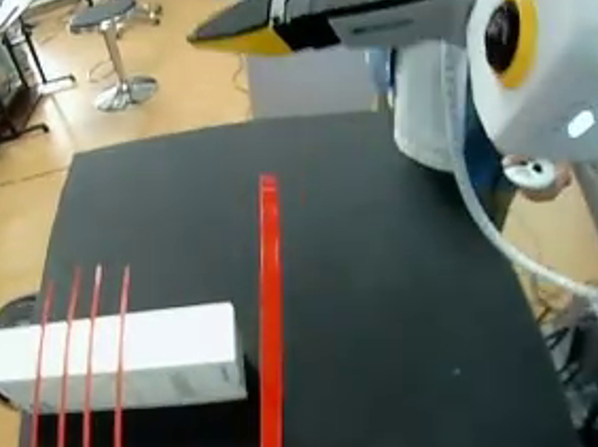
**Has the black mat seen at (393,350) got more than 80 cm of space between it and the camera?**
No

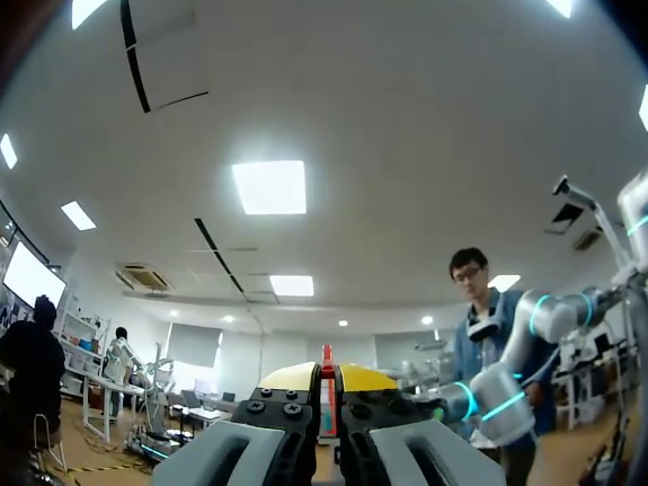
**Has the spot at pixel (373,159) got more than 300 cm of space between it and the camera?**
No

